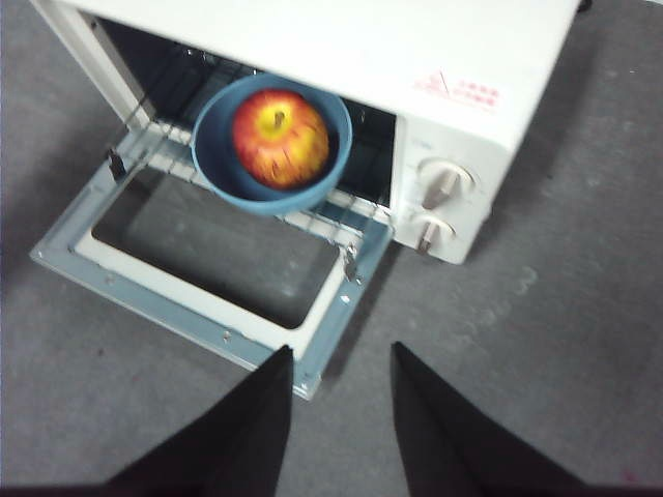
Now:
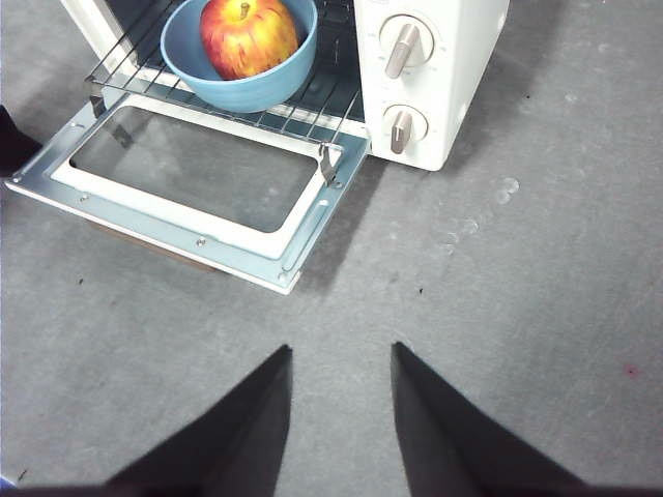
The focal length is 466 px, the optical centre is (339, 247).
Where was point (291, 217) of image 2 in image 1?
[313, 313]
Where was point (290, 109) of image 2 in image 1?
hidden
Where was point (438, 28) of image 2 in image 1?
[480, 177]
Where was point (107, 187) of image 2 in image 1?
[129, 265]
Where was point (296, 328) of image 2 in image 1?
[315, 417]
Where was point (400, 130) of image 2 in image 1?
[427, 243]
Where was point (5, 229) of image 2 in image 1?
[21, 288]
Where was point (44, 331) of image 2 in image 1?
[66, 405]
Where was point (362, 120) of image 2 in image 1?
[387, 210]
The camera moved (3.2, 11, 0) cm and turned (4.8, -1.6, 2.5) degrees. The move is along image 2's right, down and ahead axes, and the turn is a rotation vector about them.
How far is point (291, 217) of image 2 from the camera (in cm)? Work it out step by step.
Match in image 1: (313, 313)
Lens distortion: small
Without the rotation = (313, 313) rotated by (-4.8, 1.6, -2.5) degrees = (330, 354)
Shift in y = 354 - 217 = 137 px
Pixels from centre = 354 - 247 = 107 px
Depth = (focal length * move down - pixels from centre * move ahead) / shift = (466 * 11 - 107 * 0) / 137 = (5126 - 0) / 137 = 5126 / 137 = 37.4 cm
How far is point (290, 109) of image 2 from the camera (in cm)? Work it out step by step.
Match in image 1: hidden, so can't triangulate
Depth ~ 42.7 cm
